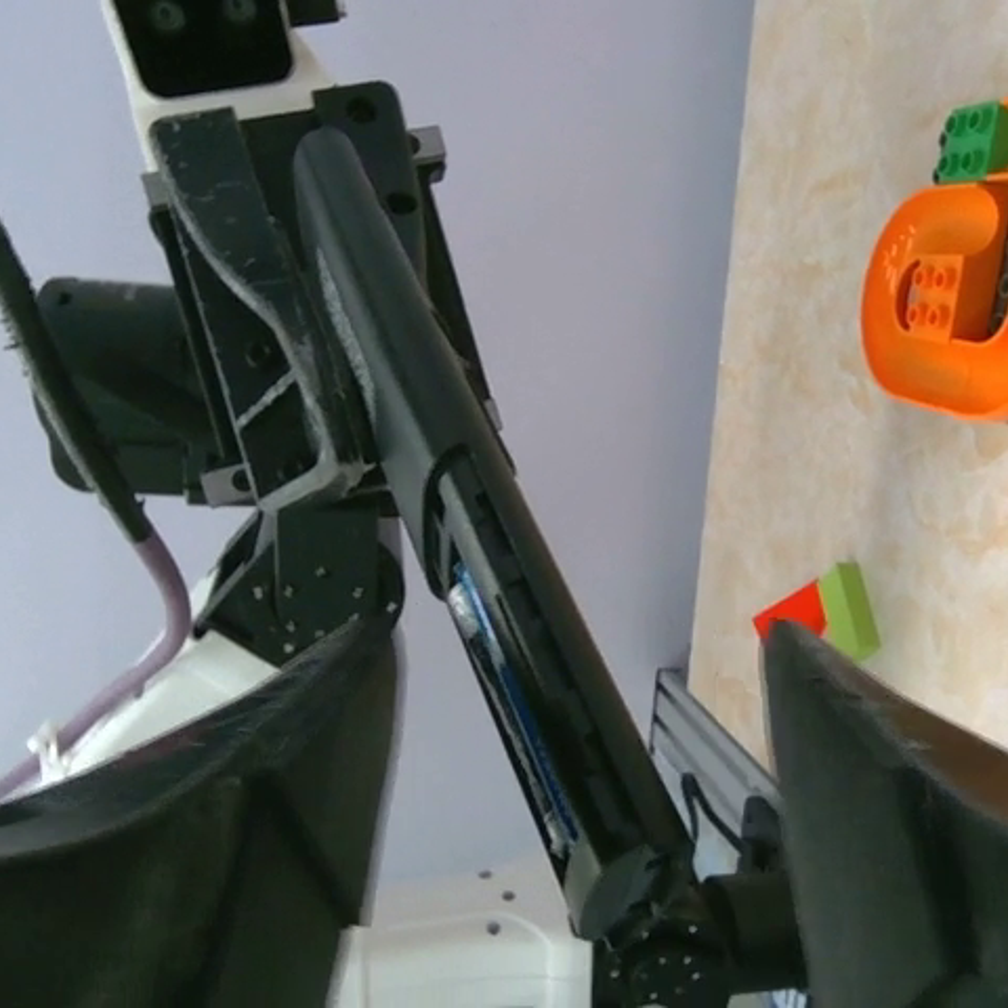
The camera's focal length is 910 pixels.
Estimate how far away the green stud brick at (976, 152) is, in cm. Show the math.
True span: about 3.1 cm
Edges: (976, 106), (976, 179)
Span in the image = 179 - 106 = 73 px
Distance from the camera = focal length * true span / span in the image = 910 * 3.1 / 73 = 38.6 cm
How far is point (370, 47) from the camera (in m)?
0.66
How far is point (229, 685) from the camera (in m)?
0.34
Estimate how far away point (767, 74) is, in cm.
64.2
